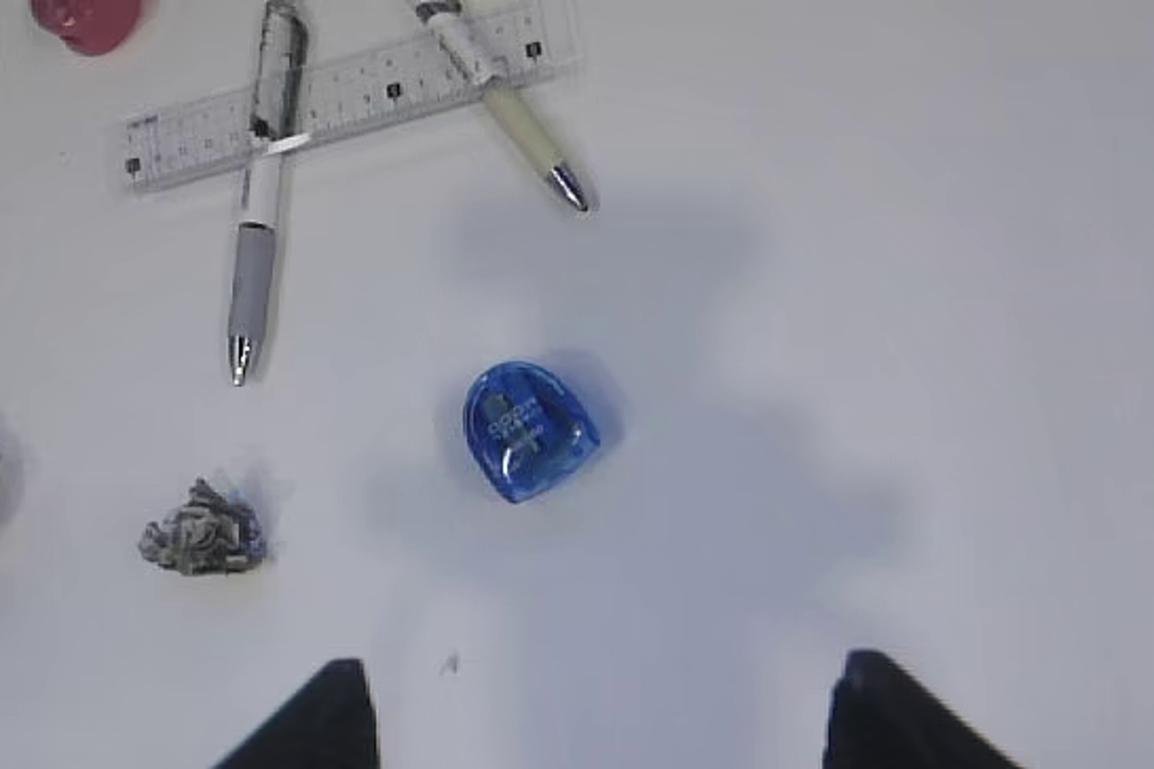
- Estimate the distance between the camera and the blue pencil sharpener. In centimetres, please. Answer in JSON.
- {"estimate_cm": 31.6}
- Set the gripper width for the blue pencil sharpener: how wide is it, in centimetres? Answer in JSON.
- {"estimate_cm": 3.5}
